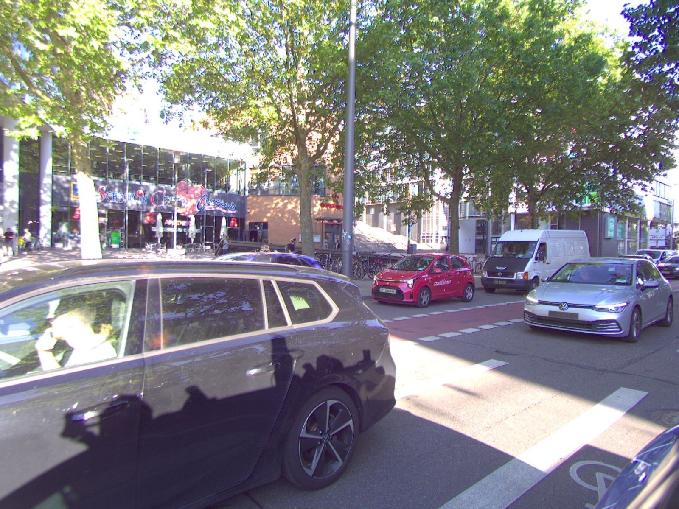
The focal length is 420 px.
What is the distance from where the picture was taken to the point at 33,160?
3210cm

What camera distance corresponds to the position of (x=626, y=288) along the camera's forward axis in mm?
7866

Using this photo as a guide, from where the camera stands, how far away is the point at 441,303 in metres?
12.6

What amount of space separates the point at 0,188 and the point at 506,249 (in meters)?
32.3

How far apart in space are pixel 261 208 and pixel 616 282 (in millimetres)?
39789

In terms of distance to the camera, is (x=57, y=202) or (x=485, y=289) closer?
(x=485, y=289)

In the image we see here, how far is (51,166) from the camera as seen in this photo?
3401 centimetres

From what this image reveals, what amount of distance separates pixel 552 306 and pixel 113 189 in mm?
38256

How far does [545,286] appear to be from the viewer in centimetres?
851

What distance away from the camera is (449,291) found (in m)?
12.6

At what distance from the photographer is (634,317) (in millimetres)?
7454

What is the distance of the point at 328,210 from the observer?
45650 millimetres

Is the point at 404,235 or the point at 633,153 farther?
the point at 404,235

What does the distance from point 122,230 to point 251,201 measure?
1360 centimetres

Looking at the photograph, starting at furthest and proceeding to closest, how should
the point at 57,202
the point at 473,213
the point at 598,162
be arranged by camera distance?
the point at 473,213 → the point at 57,202 → the point at 598,162

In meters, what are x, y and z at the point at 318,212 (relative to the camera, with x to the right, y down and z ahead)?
(-2.33, -4.35, 45.11)

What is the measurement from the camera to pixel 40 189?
106ft

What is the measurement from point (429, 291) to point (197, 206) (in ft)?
115

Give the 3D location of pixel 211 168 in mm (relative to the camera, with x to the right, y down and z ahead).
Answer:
(-15405, -9942, 49267)

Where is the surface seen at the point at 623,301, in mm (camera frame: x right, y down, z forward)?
(4772, 766, 7525)

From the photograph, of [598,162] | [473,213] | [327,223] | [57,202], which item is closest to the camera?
[598,162]

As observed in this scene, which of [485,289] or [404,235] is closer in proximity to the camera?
[485,289]

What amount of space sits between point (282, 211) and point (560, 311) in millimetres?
38568
